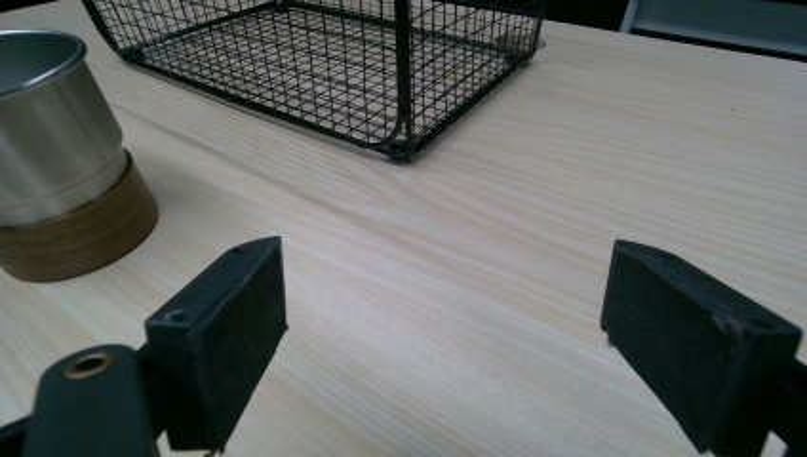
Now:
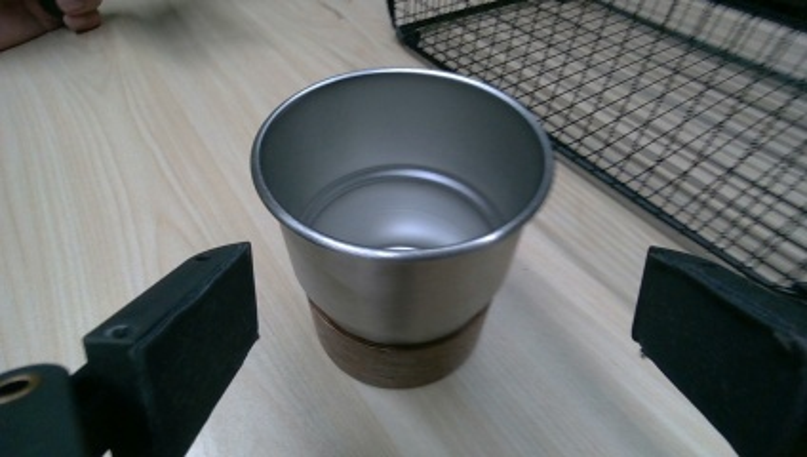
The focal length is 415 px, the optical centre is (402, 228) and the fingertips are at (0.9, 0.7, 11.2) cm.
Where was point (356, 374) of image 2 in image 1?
[27, 274]
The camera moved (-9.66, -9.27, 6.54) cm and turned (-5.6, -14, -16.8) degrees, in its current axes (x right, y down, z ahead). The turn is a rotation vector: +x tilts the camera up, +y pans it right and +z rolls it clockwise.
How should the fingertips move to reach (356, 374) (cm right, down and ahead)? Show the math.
In image 1: (27, 274)
Lens distortion: small
Corrected for the turn = (27, 274) rotated by (5.6, 14, 16.8) degrees = (186, 150)
Shift in y = 150 − 374 = -224 px
Pixels from centre = 150 − 228 = -78 px
Depth = (focal length × move down − pixels from centre × move ahead) / shift = (415 × (-9.27) − (-78) × 6.54) / (-224) = (-3847.05 − (-510.12)) / (-224) = -3336.93 / (-224) = 14.9 cm
Right of the camera = (x − centre x) × depth / focal length = (356 − 402) × 14.9 / 415 = -1.7 cm
Down from the camera = (y − centre y) × depth / focal length = (374 − 228) × 14.9 / 415 = 5.2 cm
From the fingertips = (right, down, depth) − fingertips = (-1.7, 5.2, 14.9) − (0.9, 0.7, 11.2) = (-2.6, 4.5, 3.7) cm
Is that point where the fingertips would close? no
